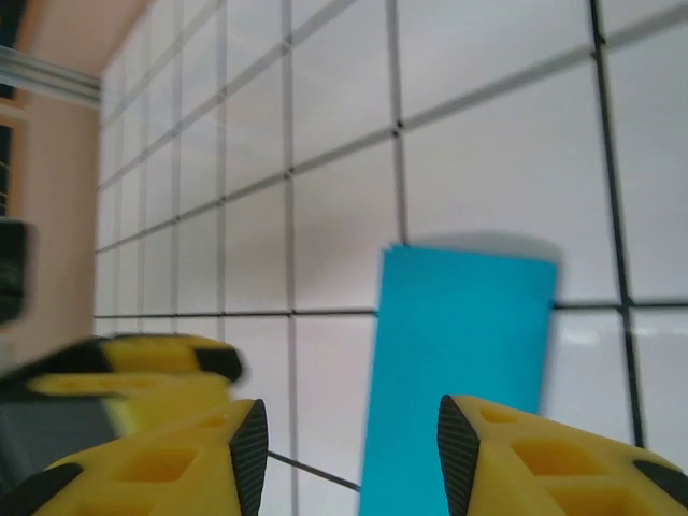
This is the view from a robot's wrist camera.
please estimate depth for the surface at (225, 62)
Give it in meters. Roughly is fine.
0.39 meters
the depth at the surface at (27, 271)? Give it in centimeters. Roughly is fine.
18 centimeters
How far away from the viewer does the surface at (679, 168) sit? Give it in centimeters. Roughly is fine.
14 centimeters
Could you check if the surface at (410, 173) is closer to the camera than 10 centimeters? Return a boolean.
False
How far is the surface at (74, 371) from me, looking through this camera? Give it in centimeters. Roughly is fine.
19 centimeters
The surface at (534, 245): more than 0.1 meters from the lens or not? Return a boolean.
True
